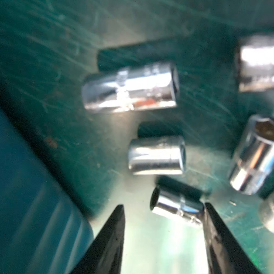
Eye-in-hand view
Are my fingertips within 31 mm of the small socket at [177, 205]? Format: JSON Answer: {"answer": true}
